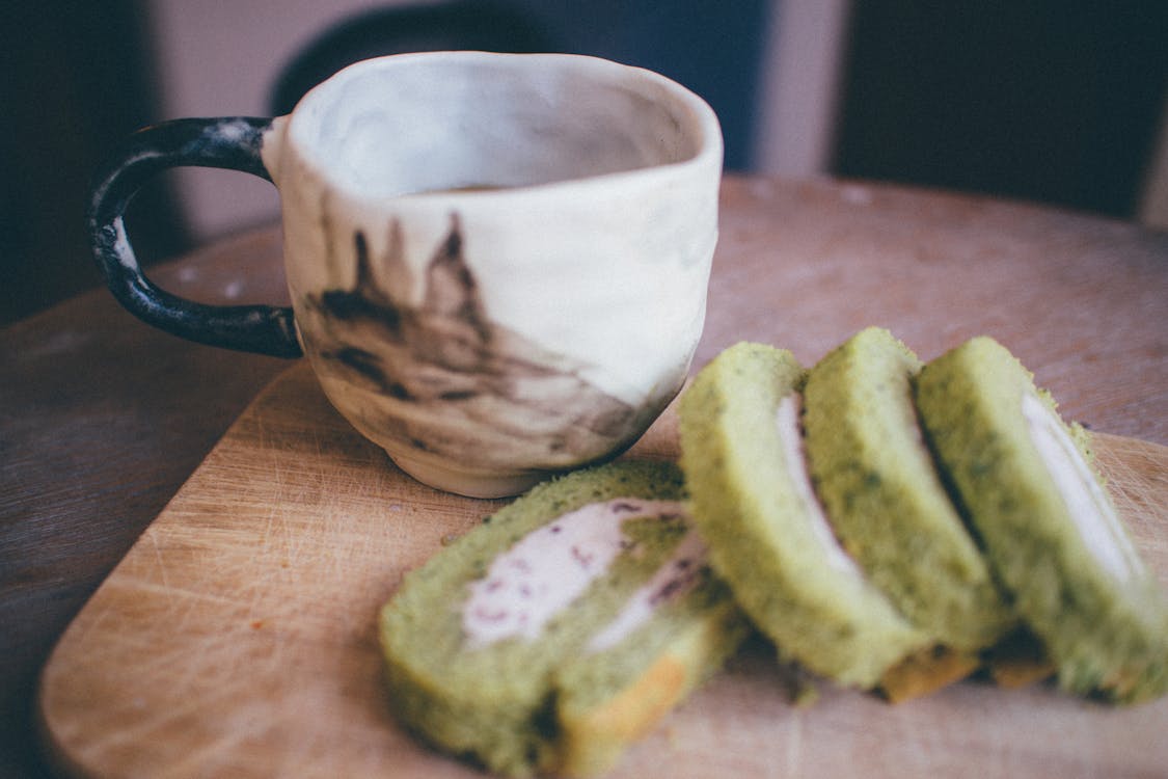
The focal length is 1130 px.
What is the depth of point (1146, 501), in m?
0.25
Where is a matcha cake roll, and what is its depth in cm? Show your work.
Pixel: (781, 521)
Edges: (708, 365), (862, 687)
Size in the image = √((862 - 708)² + (687 - 365)²) = 357 px
Real size ≈ 6.3 cm
Depth = focal length × real size / size in the image = 1130 × 6.3 / 357 = 19.9 cm
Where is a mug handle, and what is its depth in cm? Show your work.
Pixel: (124, 262)
Edges: (152, 127), (215, 344)
Size in the image = √((215 - 152)² + (344 - 127)²) = 226 px
Real size ≈ 4.8 cm
Depth = focal length × real size / size in the image = 1130 × 4.8 / 226 = 24.0 cm
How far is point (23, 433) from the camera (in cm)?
27.8
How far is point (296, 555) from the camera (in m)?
0.23
